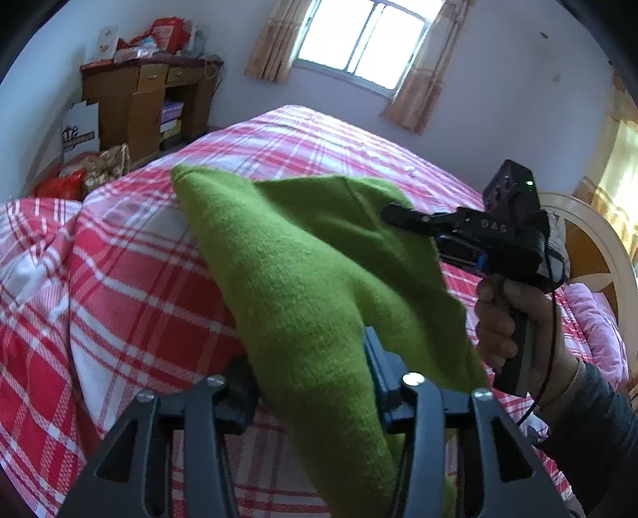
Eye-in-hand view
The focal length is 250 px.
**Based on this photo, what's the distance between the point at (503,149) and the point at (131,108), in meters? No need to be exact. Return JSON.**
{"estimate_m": 3.08}

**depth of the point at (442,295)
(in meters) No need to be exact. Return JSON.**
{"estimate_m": 0.17}

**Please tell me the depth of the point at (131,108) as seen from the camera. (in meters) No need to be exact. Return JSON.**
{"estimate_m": 0.83}

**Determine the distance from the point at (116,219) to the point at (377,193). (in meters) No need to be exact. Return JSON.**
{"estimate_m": 0.26}

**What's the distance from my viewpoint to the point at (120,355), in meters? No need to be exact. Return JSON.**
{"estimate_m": 0.12}

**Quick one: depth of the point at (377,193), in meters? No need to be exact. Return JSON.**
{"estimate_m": 0.20}

